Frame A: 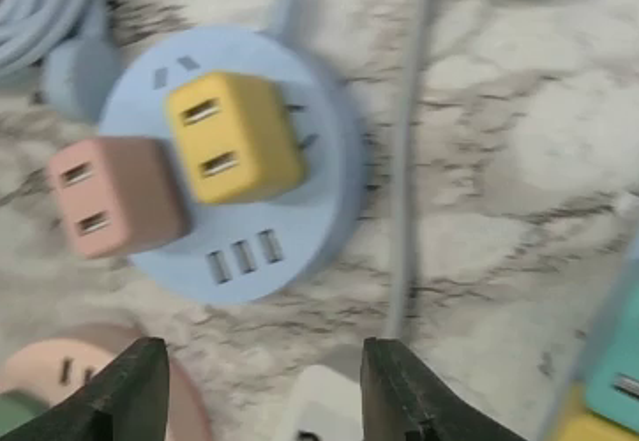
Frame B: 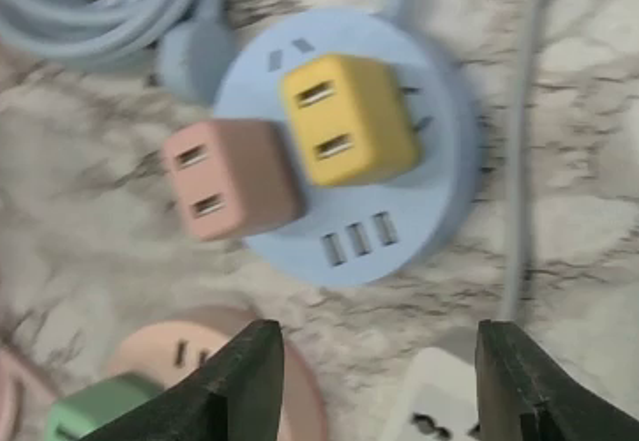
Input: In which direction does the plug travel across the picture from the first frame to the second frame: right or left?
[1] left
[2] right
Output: [2]
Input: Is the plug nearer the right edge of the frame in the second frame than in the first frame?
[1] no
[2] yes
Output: [2]
